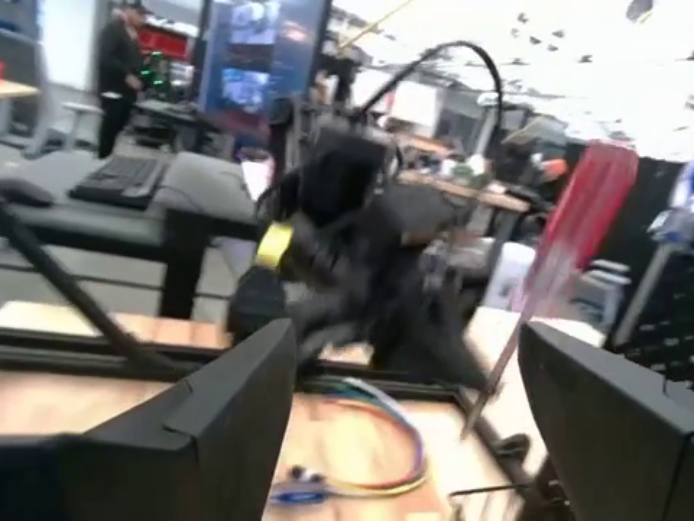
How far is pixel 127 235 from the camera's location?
90.0 centimetres

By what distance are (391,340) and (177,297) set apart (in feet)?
2.554

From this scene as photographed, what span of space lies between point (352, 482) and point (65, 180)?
906 mm

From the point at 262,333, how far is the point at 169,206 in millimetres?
886

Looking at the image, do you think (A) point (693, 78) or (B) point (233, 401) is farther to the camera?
(A) point (693, 78)

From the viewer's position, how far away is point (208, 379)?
0.246 ft

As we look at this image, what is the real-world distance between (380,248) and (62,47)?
504.3cm

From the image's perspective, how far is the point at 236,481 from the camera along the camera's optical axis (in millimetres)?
71

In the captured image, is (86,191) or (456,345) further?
(86,191)

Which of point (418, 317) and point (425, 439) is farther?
point (425, 439)

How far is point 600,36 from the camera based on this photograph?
4.196 m

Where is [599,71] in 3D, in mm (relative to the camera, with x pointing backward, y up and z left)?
(-4225, 1760, -2354)

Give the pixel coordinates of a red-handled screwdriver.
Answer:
[579, 210]

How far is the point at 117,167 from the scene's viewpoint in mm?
1206

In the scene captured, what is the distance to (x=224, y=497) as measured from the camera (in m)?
0.067

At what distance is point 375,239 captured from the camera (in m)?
0.316

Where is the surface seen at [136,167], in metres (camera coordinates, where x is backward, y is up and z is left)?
(-1.238, 0.243, 0.548)

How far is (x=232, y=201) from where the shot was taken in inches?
40.58
